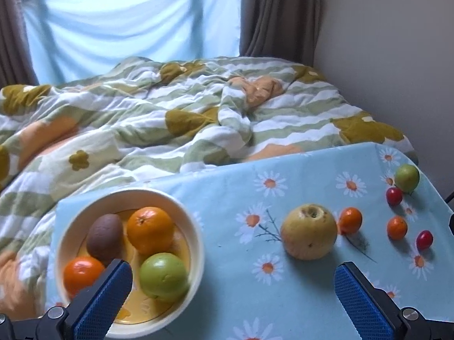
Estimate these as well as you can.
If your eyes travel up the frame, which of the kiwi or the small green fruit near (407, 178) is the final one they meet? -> the small green fruit
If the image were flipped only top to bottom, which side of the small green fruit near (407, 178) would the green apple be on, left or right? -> left
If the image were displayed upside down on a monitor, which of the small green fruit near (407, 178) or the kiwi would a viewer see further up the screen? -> the kiwi
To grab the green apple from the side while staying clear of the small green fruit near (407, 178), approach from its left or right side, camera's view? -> left
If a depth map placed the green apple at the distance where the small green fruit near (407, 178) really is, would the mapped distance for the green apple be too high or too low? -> too high
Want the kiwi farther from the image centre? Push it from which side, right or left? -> right
